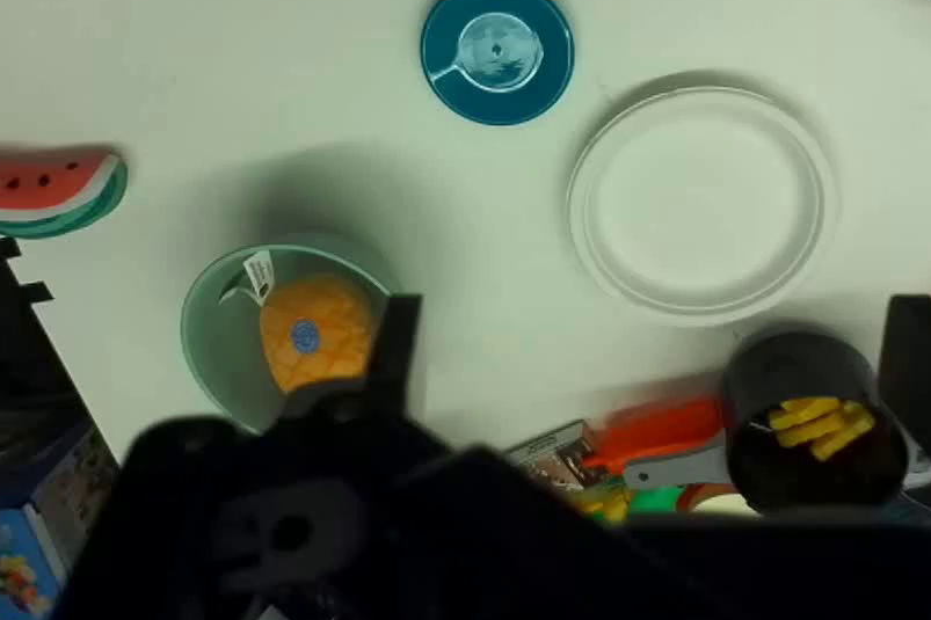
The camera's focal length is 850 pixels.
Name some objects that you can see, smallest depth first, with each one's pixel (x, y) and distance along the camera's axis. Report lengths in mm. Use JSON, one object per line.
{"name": "orange plush toy", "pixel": [319, 327], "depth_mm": 570}
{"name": "white plate", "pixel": [698, 205], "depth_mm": 578}
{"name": "light green bowl", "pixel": [222, 341], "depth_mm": 601}

